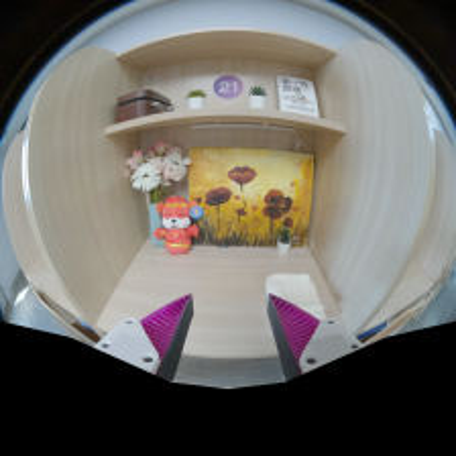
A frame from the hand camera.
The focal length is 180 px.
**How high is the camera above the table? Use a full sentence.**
The camera is 42.4 centimeters above the table.

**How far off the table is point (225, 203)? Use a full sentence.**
Point (225, 203) is 17.9 centimeters above the table.

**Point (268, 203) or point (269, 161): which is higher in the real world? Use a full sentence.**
Of point (268, 203) and point (269, 161), point (269, 161) is higher.

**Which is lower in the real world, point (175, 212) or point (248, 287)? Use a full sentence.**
Of point (175, 212) and point (248, 287), point (248, 287) is lower.

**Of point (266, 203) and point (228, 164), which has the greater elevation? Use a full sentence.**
The one that's higher is point (228, 164).

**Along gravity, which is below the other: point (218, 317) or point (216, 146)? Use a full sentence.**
Of point (218, 317) and point (216, 146), point (218, 317) is lower.

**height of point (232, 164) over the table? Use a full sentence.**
Relative to the table, the height of point (232, 164) is 32.7 centimeters.

